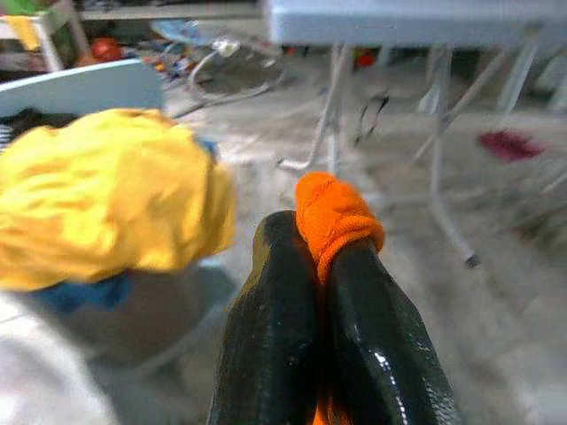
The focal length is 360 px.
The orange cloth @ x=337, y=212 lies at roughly 7 cm from the camera.
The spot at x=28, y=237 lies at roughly 33 cm from the camera.
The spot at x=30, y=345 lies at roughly 92 cm from the camera.
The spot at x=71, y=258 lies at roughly 34 cm from the camera.
